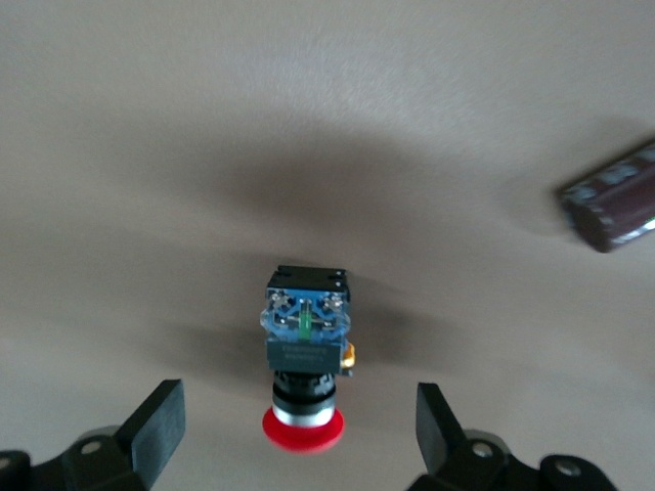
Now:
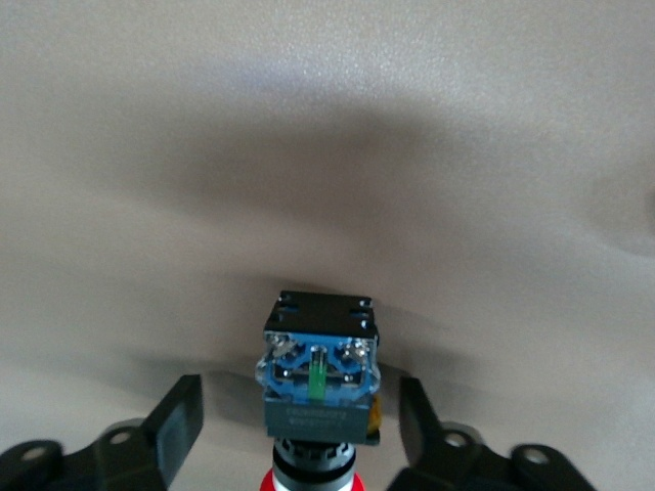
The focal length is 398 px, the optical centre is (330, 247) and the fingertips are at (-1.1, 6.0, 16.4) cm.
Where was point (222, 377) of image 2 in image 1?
[231, 337]
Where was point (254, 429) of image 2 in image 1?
[256, 379]
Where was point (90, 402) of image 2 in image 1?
[124, 360]
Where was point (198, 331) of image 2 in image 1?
[213, 299]
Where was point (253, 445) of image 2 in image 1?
[256, 391]
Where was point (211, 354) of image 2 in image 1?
[224, 316]
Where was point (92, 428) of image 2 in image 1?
[126, 381]
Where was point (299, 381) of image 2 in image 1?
[292, 325]
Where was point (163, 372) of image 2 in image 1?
[183, 333]
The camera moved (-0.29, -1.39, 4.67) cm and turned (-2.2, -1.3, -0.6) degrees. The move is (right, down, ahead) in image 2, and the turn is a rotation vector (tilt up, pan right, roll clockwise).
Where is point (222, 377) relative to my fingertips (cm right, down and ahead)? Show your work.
In image 1: (231, 337)
Lens distortion: small
With the camera's turn undone = (231, 337) rotated by (2.2, 1.3, 0.6) degrees = (240, 320)
Parallax in y = 320 - 377 = -57 px
Pixels from centre = 320 - 247 = 73 px
Depth = (focal length * move down - pixels from centre * move ahead) / parallax = (398 * (-1.39) - 73 * 4.67) / (-57) = (-553.22 - 340.91) / (-57) = -894.13 / (-57) = 15.7 cm
Right of the camera = (x - centre x) * depth / focal length = (222 - 330) * 15.7 / 398 = -4.3 cm
Down from the camera = (y - centre y) * depth / focal length = (377 - 247) * 15.7 / 398 = 5.1 cm
From the fingertips = (right, down, depth) - fingertips = (-4.3, 5.1, 15.7) - (-1.1, 6.0, 16.4) = (-3.2, -0.9, -0.7) cm
Between the fingers? maybe
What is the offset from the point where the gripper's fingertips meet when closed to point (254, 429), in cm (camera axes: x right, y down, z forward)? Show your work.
In image 1: (256, 379)
Lens distortion: small
With the camera's turn undone = (256, 379) rotated by (2.2, 1.3, 0.6) degrees = (265, 361)
Parallax in y = 361 - 429 = -68 px
Pixels from centre = 361 - 247 = 114 px
Depth = (focal length * move down - pixels from centre * move ahead) / parallax = (398 * (-1.39) - 114 * 4.67) / (-68) = (-553.22 - 532.38) / (-68) = -1085.6 / (-68) = 16.0 cm
Right of the camera = (x - centre x) * depth / focal length = (254 - 330) * 16.0 / 398 = -3.1 cm
Down from the camera = (y - centre y) * depth / focal length = (429 - 247) * 16.0 / 398 = 7.3 cm
From the fingertips = (right, down, depth) - fingertips = (-3.1, 7.3, 16.0) - (-1.1, 6.0, 16.4) = (-2.0, 1.3, -0.4) cm
Between the fingers? maybe
